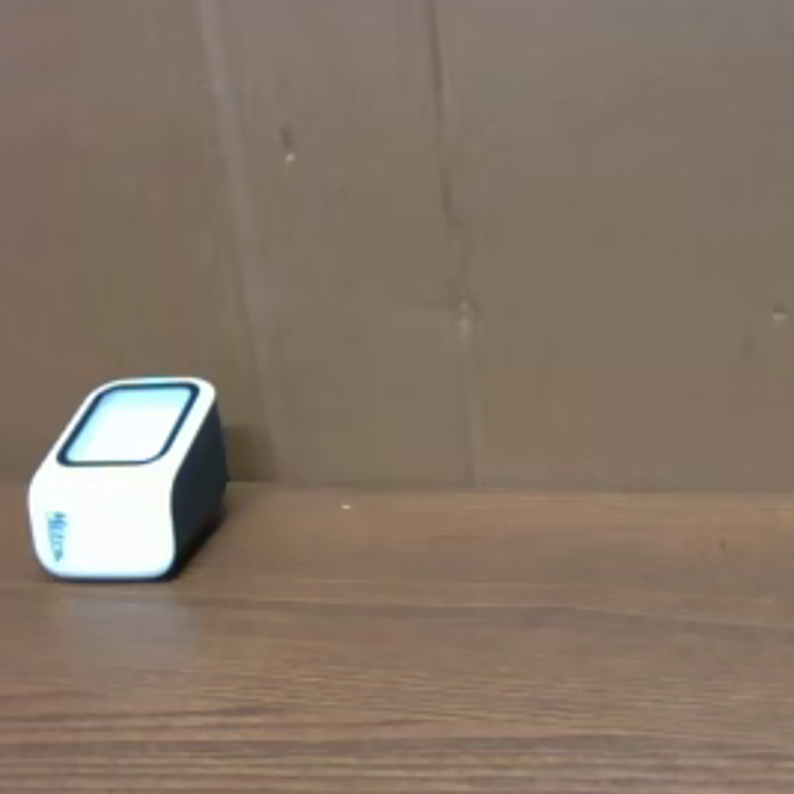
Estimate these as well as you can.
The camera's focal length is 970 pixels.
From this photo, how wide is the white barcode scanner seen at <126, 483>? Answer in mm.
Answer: 111 millimeters
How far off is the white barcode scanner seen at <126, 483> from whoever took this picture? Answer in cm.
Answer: 54.9 centimeters
